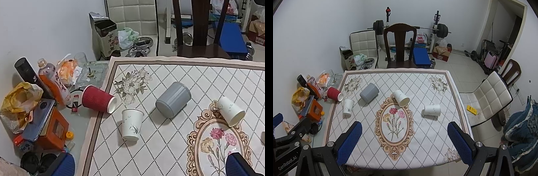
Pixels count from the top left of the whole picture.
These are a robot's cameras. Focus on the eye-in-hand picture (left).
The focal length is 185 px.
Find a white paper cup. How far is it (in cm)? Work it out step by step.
Pixel: (131, 123)
Edges: (132, 141), (133, 108)
Apparent size = sqrt((133 - 132)**2 + (141 - 108)**2) = 33 px
Physical size ~ 10.2 cm
Distance = focal length * physical size / apparent size = 185 * 10.2 / 33 = 57.2 cm
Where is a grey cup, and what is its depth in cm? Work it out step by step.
Pixel: (173, 99)
Edges: (161, 113), (186, 86)
Apparent size = sqrt((186 - 161)**2 + (113 - 86)**2) = 37 px
Physical size ~ 12.4 cm
Distance = focal length * physical size / apparent size = 185 * 12.4 / 37 = 62.0 cm
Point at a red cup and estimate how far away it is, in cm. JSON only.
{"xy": [98, 98], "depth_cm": 62.1}
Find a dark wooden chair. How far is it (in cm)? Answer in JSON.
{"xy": [200, 16], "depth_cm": 121.9}
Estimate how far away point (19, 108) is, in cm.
50.4
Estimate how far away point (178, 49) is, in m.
1.406
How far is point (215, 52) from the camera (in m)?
1.330
